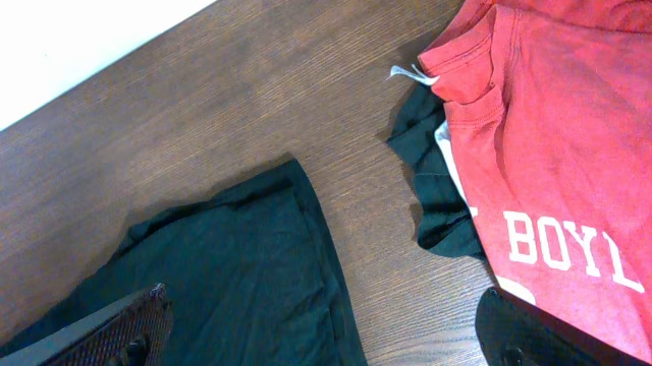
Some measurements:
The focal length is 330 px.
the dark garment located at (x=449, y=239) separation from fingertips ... 22.1 cm.
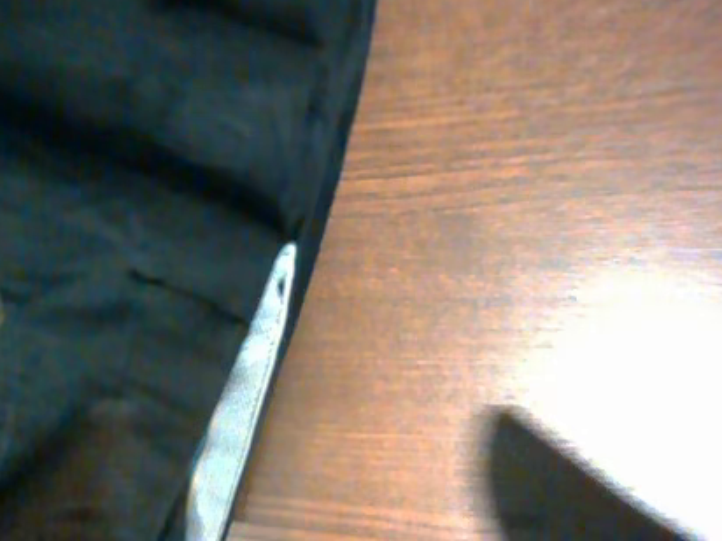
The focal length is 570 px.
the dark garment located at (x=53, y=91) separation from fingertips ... 18.8 cm.
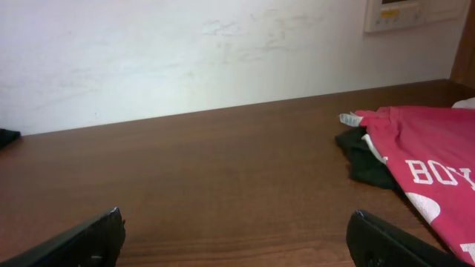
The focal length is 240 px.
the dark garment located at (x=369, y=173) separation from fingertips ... 30.9 cm.
